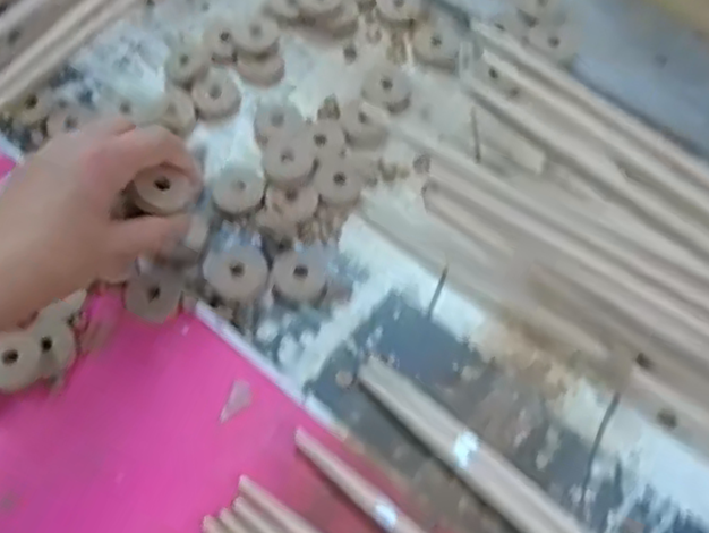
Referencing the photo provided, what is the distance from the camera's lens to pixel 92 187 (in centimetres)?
40.6

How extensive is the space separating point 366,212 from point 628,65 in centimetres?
22.8

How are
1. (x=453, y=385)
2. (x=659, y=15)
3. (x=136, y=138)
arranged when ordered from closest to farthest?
(x=136, y=138)
(x=453, y=385)
(x=659, y=15)

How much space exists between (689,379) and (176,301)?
306 mm

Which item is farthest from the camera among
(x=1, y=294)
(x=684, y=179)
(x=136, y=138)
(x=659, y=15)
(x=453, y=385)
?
(x=659, y=15)

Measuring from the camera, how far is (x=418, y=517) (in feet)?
1.437

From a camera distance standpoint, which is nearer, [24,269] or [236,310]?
[24,269]

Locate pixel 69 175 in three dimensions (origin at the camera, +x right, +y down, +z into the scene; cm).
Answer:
(-14.6, -4.7, 40.1)

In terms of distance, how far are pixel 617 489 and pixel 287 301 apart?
21.8 cm

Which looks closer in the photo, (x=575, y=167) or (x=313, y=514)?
(x=313, y=514)

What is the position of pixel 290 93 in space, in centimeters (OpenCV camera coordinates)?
(-4.8, -12.7, 58.8)

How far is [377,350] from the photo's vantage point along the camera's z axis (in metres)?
0.486

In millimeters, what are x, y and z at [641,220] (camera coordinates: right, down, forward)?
(188, -30, 541)

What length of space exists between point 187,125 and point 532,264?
0.255 metres

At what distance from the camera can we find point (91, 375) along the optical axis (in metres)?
0.469

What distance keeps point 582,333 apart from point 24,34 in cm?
44.3

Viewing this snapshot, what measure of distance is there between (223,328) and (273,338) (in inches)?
1.22

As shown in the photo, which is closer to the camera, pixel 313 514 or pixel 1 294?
pixel 1 294

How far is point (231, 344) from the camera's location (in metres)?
0.480

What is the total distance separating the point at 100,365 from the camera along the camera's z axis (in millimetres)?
472

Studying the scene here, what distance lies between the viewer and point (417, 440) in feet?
1.507

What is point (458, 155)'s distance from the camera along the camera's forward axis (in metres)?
0.561

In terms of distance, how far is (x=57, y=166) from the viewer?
0.402m
